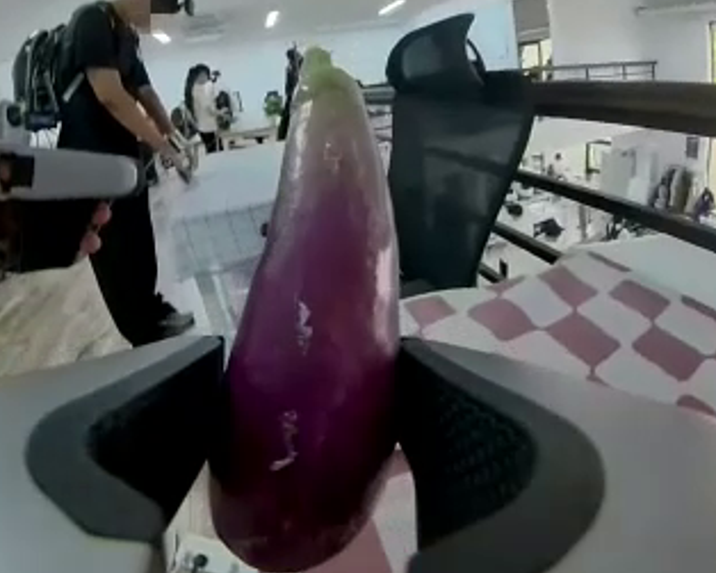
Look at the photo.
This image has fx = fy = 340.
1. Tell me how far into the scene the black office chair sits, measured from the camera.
69.8 cm.
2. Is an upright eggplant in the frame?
Yes.
